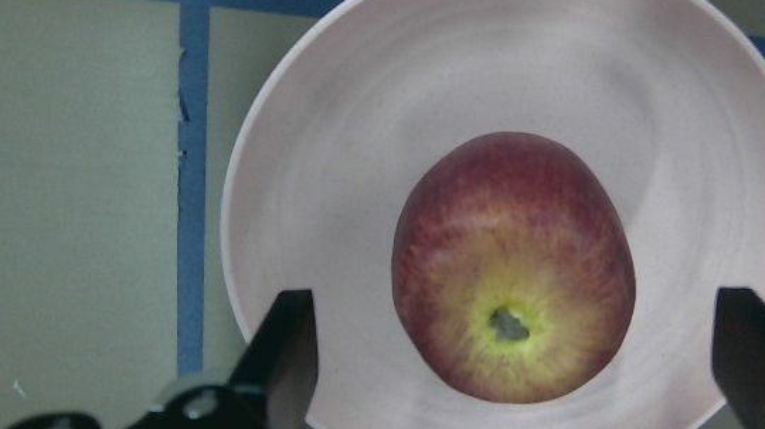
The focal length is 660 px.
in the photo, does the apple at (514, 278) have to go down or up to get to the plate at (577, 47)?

Up.

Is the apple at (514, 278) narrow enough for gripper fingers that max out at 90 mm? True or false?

True.

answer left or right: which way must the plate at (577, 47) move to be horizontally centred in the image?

Left.

